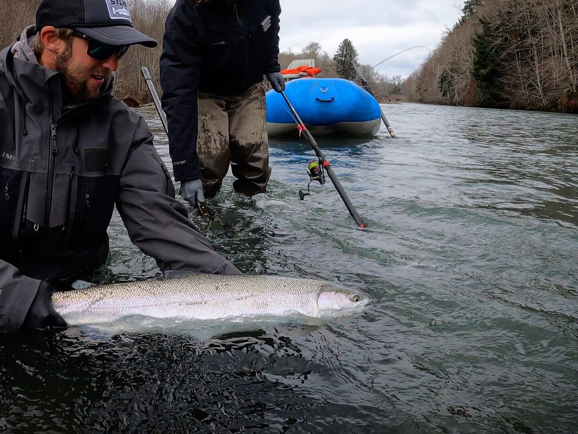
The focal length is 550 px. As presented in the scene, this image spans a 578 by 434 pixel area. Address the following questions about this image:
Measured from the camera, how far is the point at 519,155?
11306mm

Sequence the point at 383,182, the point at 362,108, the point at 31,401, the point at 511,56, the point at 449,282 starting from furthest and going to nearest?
the point at 511,56 → the point at 362,108 → the point at 383,182 → the point at 449,282 → the point at 31,401

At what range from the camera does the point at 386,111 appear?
33059 mm

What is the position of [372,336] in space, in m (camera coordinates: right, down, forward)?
(0.46, 0.67, 3.17)

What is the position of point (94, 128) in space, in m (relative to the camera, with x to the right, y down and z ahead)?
(-1.10, -0.50, 3.00)

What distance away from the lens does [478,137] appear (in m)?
15.3

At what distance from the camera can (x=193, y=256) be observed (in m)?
3.08

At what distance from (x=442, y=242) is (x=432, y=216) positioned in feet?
3.16

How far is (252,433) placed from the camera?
7.54 feet

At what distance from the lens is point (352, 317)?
10.9 feet

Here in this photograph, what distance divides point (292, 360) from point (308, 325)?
206 millimetres

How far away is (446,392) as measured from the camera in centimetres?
268

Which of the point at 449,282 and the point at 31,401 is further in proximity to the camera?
the point at 449,282

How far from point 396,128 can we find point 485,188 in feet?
37.3

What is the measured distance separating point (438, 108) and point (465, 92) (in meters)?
10.9

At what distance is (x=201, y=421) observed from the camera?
92.2 inches

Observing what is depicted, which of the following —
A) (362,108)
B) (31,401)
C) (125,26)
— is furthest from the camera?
(362,108)

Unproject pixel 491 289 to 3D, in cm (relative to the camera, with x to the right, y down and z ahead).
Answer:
(137, 49, 394)

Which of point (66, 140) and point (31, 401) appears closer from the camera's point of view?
point (31, 401)

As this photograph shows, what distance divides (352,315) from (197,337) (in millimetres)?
912

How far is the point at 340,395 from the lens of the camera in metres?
2.60

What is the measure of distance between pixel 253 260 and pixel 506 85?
3886 centimetres
